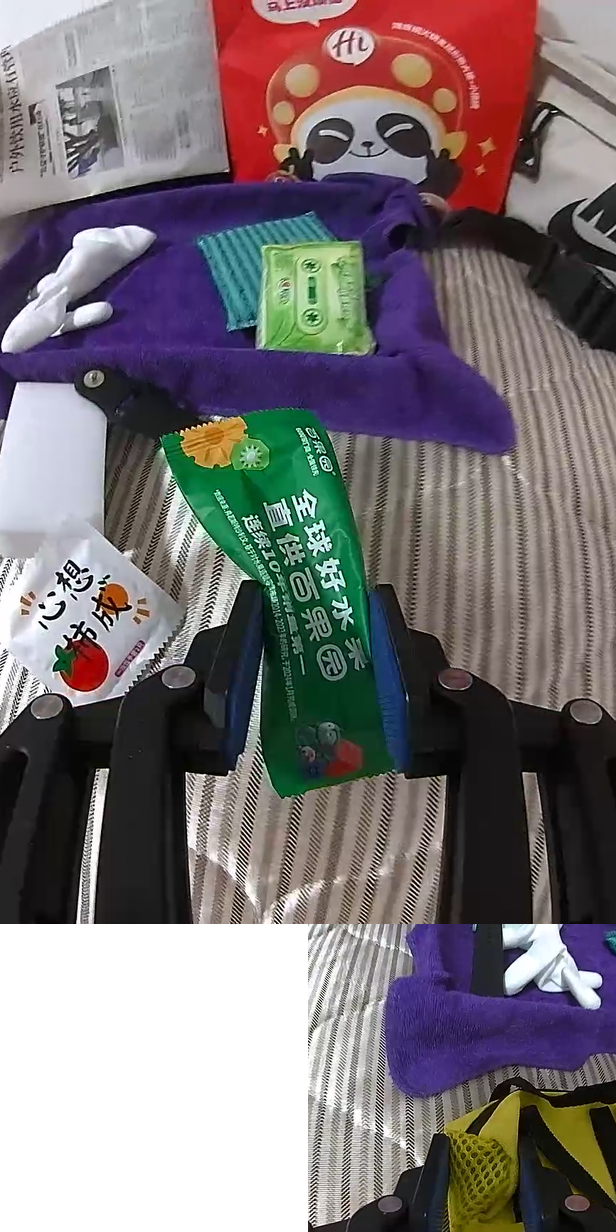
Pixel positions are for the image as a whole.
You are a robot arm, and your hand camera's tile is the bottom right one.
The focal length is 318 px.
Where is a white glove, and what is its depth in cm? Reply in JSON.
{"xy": [548, 957], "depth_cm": 21.9}
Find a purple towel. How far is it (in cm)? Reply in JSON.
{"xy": [537, 1019], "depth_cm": 17.5}
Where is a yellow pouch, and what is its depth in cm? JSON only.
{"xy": [569, 1157], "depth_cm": 11.7}
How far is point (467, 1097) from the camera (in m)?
0.174
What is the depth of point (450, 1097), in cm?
17.3
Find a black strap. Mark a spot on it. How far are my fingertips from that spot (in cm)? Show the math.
Where the fingertips would meet: at (480, 1145), depth ≈ 13.1 cm
Black strap: at (486, 952), depth ≈ 21.8 cm
Forward = object depth - fingertip depth = 21.8 - 13.1 = 8.7 cm
Right of the fingertips ≈ 0.4 cm
Down from the fingertips ≈ -11.4 cm
Total distance = √(forward² + right² + down²) = √(8.7² + 0.4² + (-11.4)²) = 14.3 cm
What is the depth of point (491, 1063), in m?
0.183
